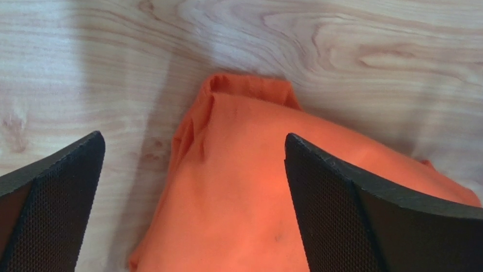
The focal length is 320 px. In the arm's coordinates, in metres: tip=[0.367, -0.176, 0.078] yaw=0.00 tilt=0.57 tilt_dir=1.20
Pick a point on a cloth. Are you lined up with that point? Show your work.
Cloth: pixel (224, 227)
Spot straight below the gripper: (172, 96)
Gap right in the image ≈ 0.027 m
Gap up in the image ≈ -0.082 m
Image right, in the arm's axes = (cos(yaw), sin(yaw)) = (cos(0.00), sin(0.00)) = (1.000, 0.000)
Image up, in the arm's axes = (-sin(yaw), cos(yaw)) = (0.000, 1.000)
Move = gap right × image right + gap up × image up = 0.027 × (1.000, 0.000) + (-0.082) × (0.000, 1.000) = (0.027, -0.082) m
Target = tip + move = (0.367, -0.176) + (0.027, -0.082) = (0.394, -0.258) m
Distance to move = √(0.027² + (-0.082)²) = 0.086 m
Lined up (within 0.02 m)? 0.086 ≥ 0.02, so no
